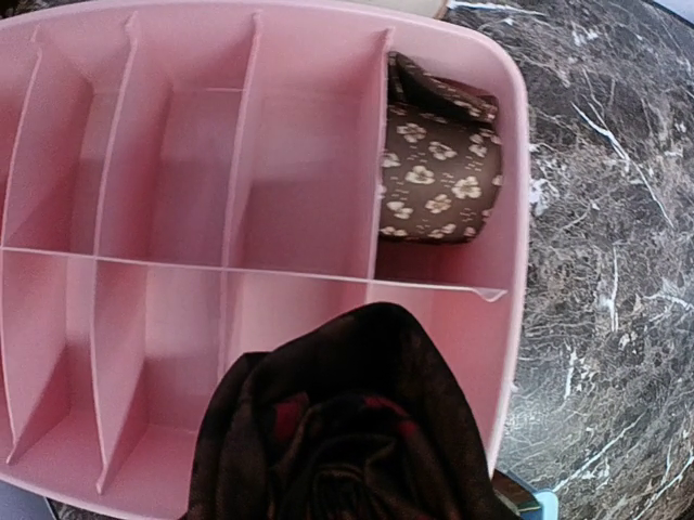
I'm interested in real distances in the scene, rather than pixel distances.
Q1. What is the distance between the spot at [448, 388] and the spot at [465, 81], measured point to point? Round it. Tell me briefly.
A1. That's roughly 15 centimetres.

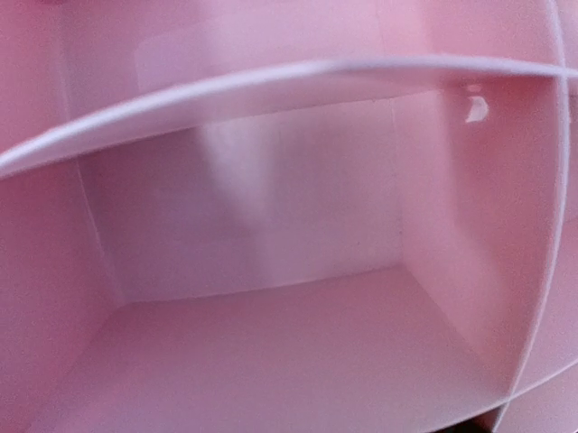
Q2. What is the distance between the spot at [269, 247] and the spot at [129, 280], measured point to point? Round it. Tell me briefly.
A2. That's roughly 5 centimetres.

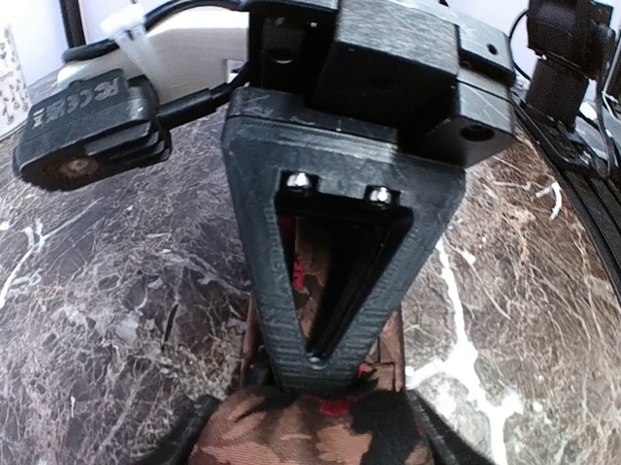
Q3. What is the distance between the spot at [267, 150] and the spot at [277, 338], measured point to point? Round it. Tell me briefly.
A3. That's roughly 5 centimetres.

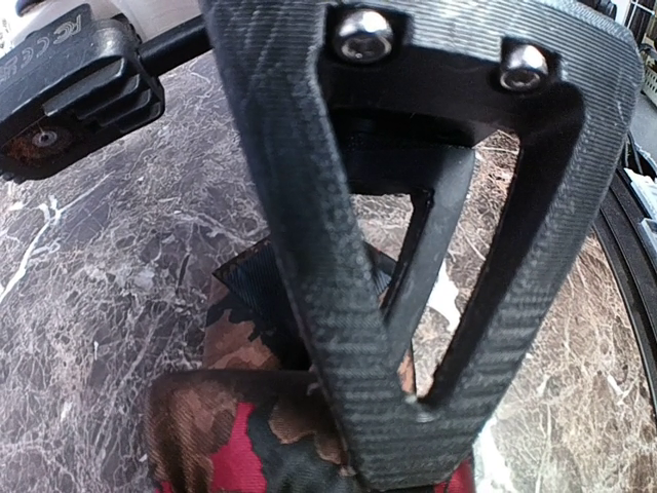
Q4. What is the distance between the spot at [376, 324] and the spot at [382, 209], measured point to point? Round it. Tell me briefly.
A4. That's roughly 14 centimetres.

